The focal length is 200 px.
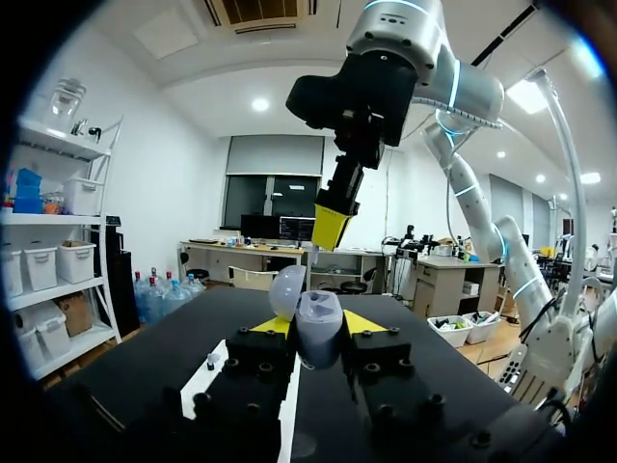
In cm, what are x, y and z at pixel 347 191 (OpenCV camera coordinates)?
(2.2, -3.3, 14.9)

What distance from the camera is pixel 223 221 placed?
303.5 centimetres

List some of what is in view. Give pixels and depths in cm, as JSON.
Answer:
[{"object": "case", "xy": [318, 323], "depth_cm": 9.6}]

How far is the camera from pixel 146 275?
160.8 cm

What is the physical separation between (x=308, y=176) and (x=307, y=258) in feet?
4.169

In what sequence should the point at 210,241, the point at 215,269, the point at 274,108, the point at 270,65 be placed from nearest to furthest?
the point at 270,65 < the point at 274,108 < the point at 210,241 < the point at 215,269

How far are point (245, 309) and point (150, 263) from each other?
2.052 meters

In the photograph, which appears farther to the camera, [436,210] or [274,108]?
[436,210]

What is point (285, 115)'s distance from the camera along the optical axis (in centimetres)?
232.8

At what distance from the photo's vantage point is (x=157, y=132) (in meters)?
1.544

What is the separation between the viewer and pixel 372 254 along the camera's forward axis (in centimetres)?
248.6

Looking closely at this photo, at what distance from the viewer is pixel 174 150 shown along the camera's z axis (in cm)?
194.4

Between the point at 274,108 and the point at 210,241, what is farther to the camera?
the point at 210,241

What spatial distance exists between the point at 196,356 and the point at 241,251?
209.0 cm

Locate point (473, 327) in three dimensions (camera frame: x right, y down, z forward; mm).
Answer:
(1260, 742, 1153)

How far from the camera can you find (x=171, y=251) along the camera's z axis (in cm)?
209.8

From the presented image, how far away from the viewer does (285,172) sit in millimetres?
3026

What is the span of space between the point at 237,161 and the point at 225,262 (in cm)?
164.7
